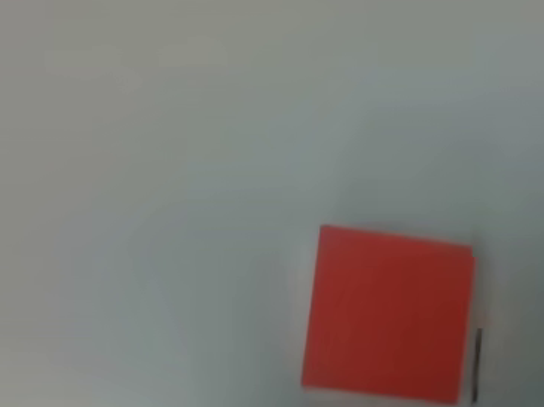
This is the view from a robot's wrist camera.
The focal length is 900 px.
1. Looking at the red cube, how wide is it, in cm? Reply in plain English.
That'd be about 4.0 centimetres.
2. In this picture, how far from the camera is the red cube, in cm? Reply in plain English.
The camera is 22.7 centimetres from the red cube.
